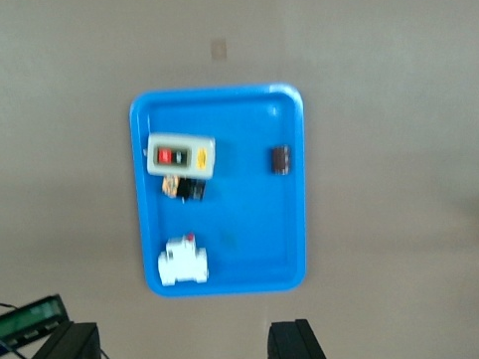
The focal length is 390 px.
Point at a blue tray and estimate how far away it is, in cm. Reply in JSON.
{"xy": [248, 219], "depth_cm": 64.5}
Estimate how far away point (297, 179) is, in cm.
60.3
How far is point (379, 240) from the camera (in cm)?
65.2
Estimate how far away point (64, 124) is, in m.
0.62
